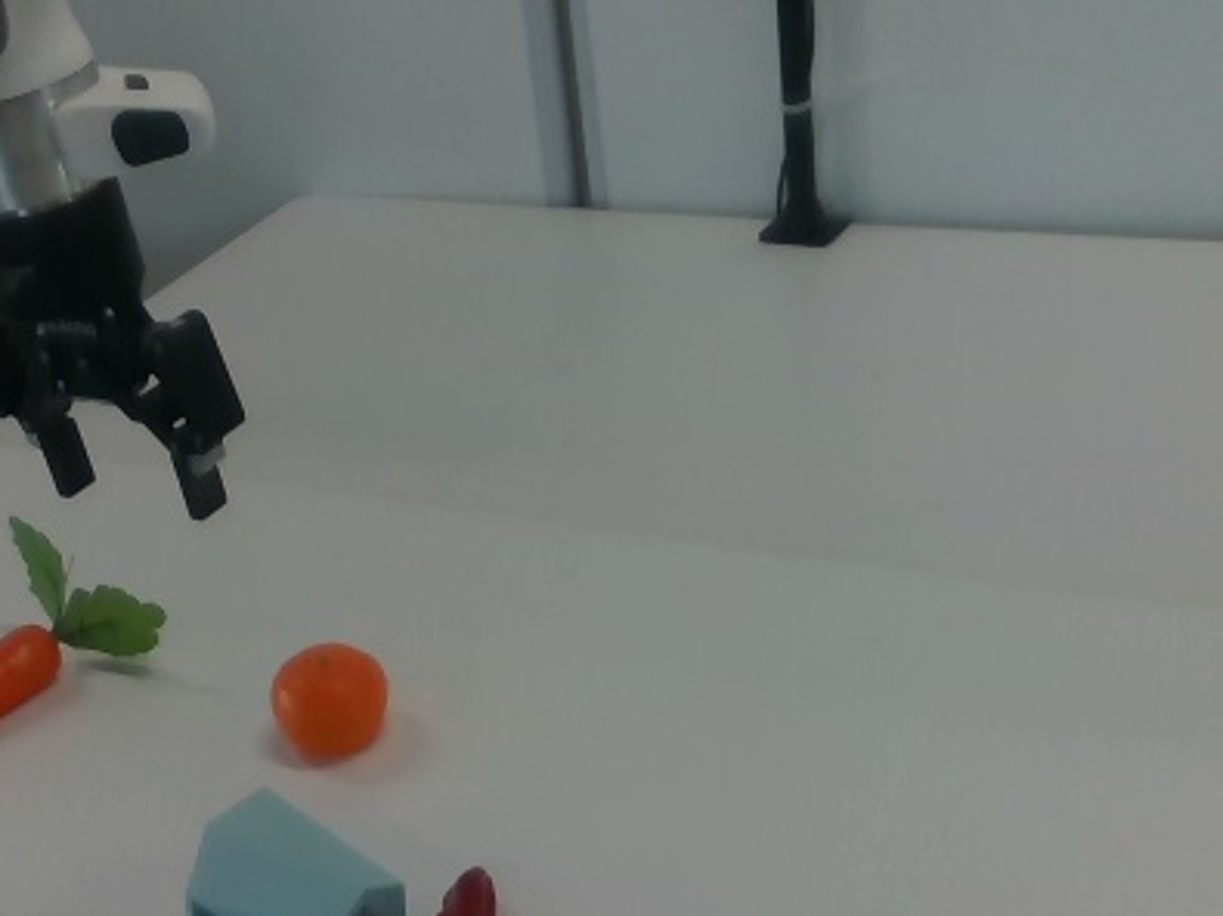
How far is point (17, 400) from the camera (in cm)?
95.0
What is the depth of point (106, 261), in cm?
85.7
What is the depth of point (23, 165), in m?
0.813
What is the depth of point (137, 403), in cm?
88.3
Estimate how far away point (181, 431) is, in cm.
88.9
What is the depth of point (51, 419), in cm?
94.9
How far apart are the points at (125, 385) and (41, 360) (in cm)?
4.7
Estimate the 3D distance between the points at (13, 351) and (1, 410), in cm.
3.1
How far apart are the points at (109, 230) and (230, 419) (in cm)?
10.1
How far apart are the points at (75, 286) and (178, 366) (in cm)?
5.8
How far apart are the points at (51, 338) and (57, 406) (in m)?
0.062
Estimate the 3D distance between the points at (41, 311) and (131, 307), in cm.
4.1
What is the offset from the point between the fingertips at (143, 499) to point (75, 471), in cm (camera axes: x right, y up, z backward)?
-3.9, 1.5, -1.8
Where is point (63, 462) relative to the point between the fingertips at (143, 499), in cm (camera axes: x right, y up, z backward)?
-4.3, 2.0, -1.0
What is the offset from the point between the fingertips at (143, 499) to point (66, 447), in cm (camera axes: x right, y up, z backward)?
-4.2, 2.7, -1.0
